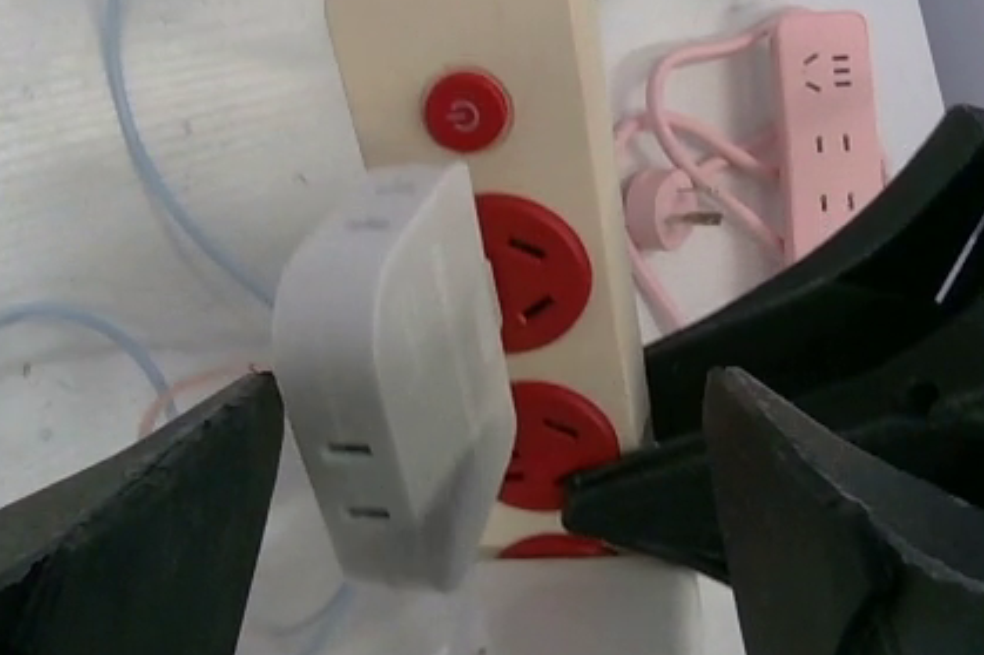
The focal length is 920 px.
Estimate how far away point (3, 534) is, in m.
0.09
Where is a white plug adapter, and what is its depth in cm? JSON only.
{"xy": [386, 390], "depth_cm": 13.1}
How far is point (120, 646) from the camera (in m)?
0.09
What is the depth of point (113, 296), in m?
0.27
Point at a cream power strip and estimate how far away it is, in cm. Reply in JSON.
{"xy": [484, 15], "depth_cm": 15.5}
